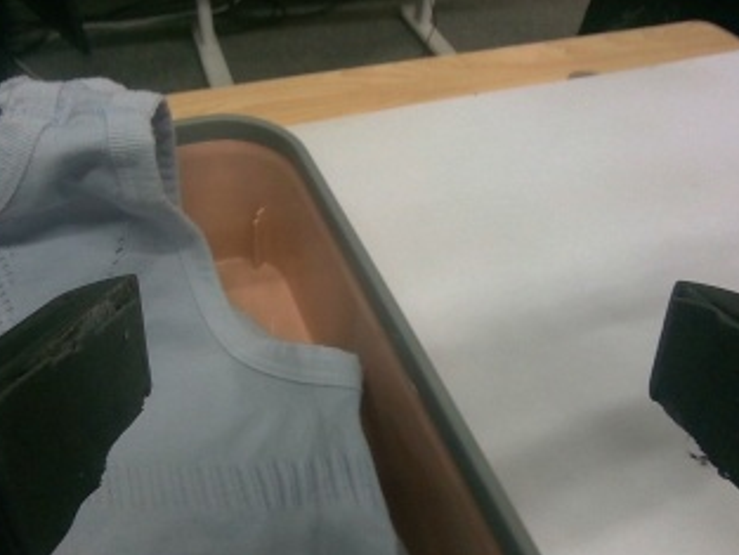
**Question:** Can you tell how far the pale blue knit garment at (242, 431) is from the camera, in centimetres? Tell me briefly.
**Answer:** 18 cm from the camera.

**Question:** Guess how far point (558, 506) is from the lens. Give it in centimetres. Tell me briefly.
**Answer:** It's 22 cm away.

**Question:** What is the true 3D distance from point (539, 282) to the pale blue knit garment at (242, 431), in centimetres? Tell me briefly.
**Answer:** Close to 20 cm.

**Question:** Point (55, 164) to point (558, 506), how far, in centimetres? Tell me briefly.
**Answer:** Around 24 cm.

**Question:** In this picture, how far from the camera is point (55, 164), in centimetres? Tell me briefly.
**Answer:** It's roughly 16 cm from the lens.

